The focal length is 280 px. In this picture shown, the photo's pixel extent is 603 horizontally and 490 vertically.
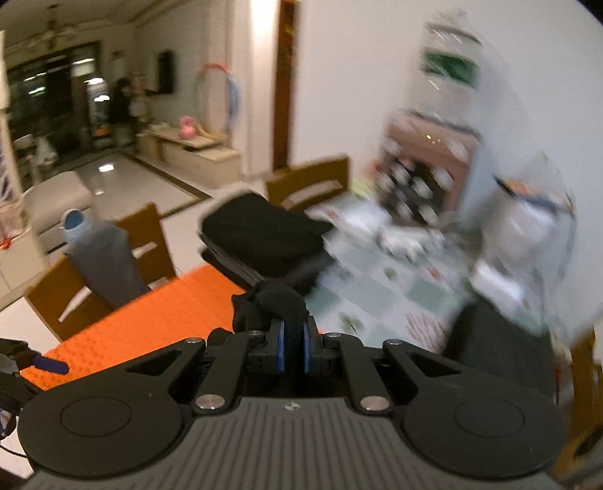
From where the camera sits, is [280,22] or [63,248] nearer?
[63,248]

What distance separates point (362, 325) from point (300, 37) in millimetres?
1213

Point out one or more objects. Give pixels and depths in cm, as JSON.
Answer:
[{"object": "patterned tablecloth", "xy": [384, 298], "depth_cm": 61.5}, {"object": "black garment", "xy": [275, 302], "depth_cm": 11.6}, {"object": "orange mat", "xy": [143, 320], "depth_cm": 51.4}]

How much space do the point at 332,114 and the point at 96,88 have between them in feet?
16.957

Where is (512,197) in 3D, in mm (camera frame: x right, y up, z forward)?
(482, 123, 471)

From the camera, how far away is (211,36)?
2.362 metres

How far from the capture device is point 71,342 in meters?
0.435

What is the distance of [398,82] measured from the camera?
841 mm

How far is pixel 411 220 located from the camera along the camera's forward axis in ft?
2.719

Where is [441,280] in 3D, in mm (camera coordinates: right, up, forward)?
(393, -71, 673)

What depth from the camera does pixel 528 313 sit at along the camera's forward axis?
22.38 inches

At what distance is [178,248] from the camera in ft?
6.675

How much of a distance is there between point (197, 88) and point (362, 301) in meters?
3.410

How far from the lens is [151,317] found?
1.726 ft

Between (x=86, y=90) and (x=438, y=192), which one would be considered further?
(x=86, y=90)

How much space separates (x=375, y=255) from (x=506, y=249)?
1.165 ft

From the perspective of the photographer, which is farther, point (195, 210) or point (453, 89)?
point (195, 210)

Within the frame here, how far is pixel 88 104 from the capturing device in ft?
11.768
